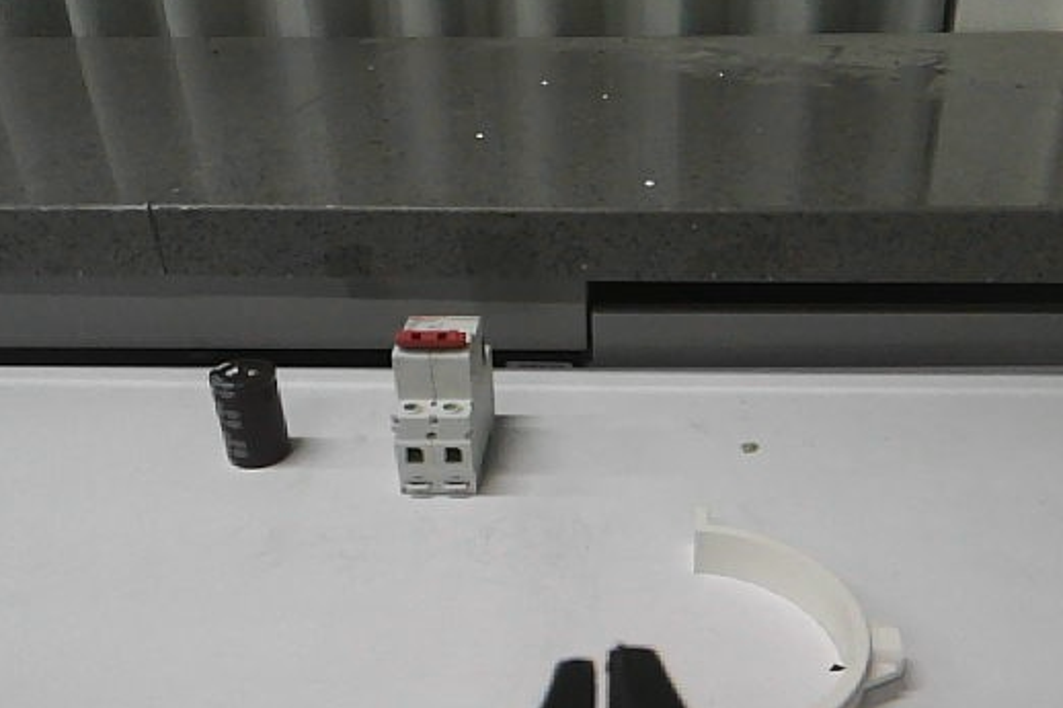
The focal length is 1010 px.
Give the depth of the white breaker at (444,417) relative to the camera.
44.9 cm from the camera.
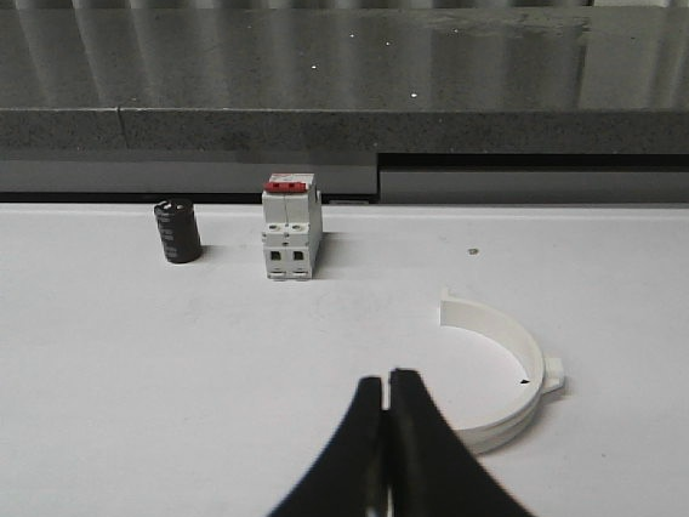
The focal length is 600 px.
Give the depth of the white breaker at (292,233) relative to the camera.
45.0 cm from the camera.
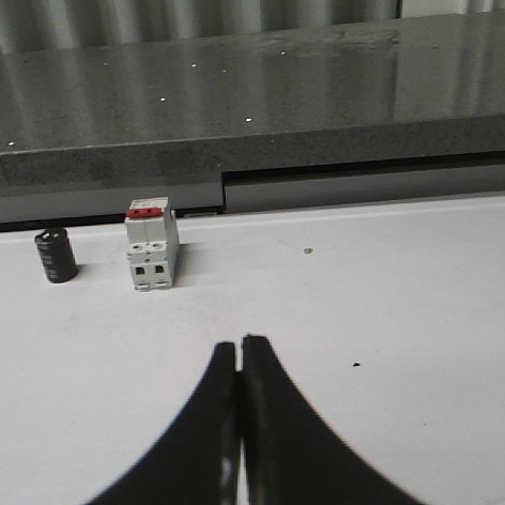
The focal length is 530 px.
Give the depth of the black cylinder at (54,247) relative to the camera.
49.2 cm from the camera.
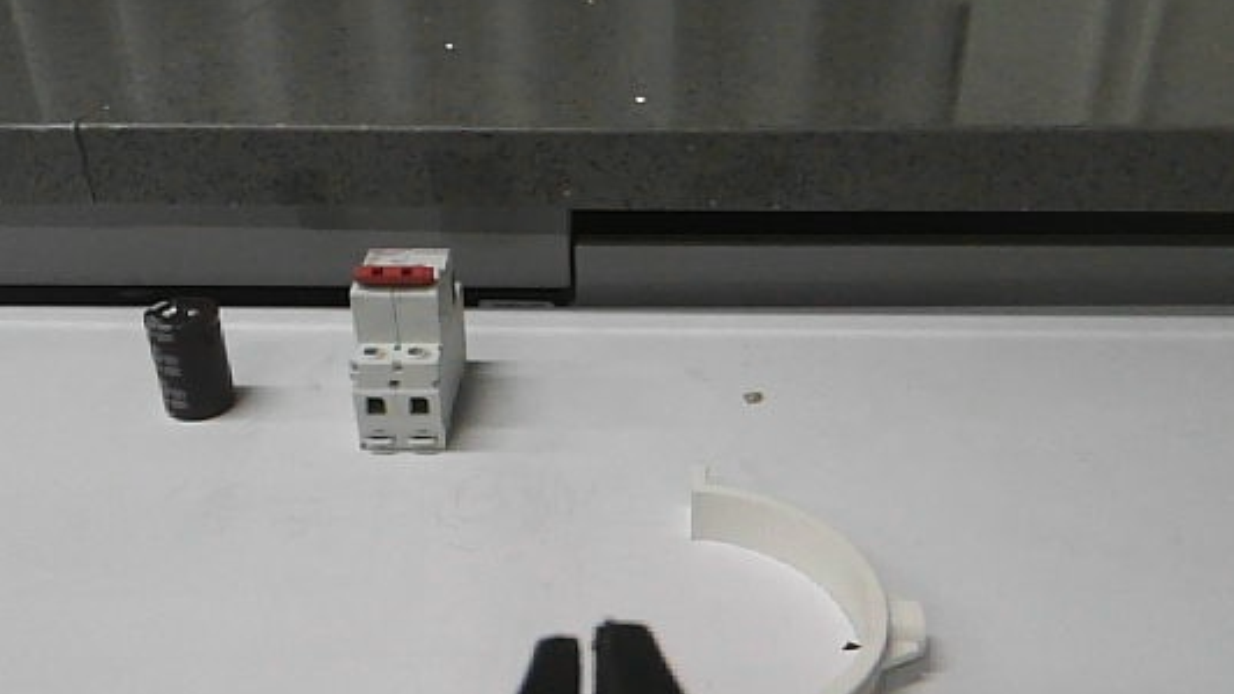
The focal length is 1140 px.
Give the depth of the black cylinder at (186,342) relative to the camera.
47.6 cm from the camera.
